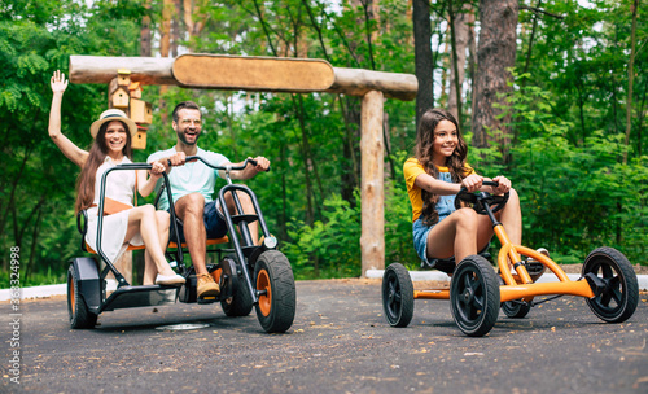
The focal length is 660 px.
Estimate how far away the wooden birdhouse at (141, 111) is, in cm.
746.7
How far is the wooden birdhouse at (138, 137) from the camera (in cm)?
736.7
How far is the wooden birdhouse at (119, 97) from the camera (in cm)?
734.4
